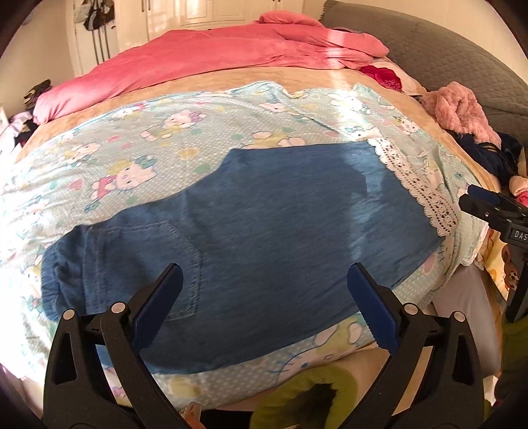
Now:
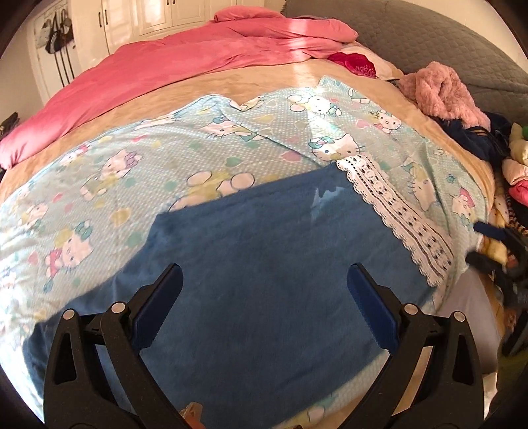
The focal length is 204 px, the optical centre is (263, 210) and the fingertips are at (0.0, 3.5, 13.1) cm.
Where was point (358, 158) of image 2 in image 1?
[384, 140]
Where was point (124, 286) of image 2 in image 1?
[195, 196]
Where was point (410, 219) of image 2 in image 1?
[422, 186]
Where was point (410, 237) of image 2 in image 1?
[422, 197]
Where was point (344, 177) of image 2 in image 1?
[373, 150]
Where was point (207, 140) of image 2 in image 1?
[264, 113]
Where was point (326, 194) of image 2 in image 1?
[360, 159]
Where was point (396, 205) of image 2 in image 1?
[411, 176]
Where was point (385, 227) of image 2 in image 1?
[402, 187]
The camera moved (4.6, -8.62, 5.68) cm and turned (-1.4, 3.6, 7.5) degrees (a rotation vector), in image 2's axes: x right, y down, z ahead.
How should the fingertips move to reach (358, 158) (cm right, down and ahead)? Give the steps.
In image 1: (384, 140)
Lens distortion: too large to triangulate
Estimated depth: about 25.1 cm
Right of the camera: about 13.0 cm
Down from the camera: about -7.2 cm
From the fingertips = (right, down, depth) - fingertips = (13.0, -7.2, 25.1) - (0.0, 3.5, 13.1) = (13.0, -10.7, 12.0) cm
If I closed now, would that point be between the fingertips? no
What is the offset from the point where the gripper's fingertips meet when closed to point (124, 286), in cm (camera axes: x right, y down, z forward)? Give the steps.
In image 1: (195, 196)
Lens distortion: too large to triangulate
Estimated depth: about 15.8 cm
Right of the camera: about -13.9 cm
Down from the camera: about 7.6 cm
From the fingertips = (right, down, depth) - fingertips = (-13.9, 7.6, 15.8) - (0.0, 3.5, 13.1) = (-13.9, 4.1, 2.7) cm
If I closed now, would that point be between the fingertips? no
